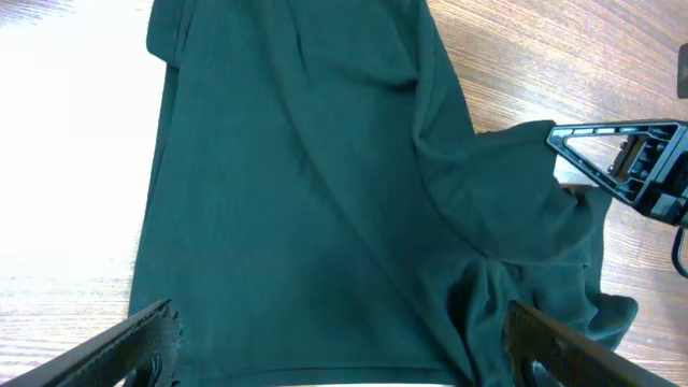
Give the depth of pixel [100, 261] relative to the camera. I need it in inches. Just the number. 10.0
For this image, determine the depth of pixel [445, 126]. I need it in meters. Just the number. 0.329
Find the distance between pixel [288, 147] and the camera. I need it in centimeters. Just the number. 28.6
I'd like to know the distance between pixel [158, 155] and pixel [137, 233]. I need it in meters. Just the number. 0.061
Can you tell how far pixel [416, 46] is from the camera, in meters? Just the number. 0.311
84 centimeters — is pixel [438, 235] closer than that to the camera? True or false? True.
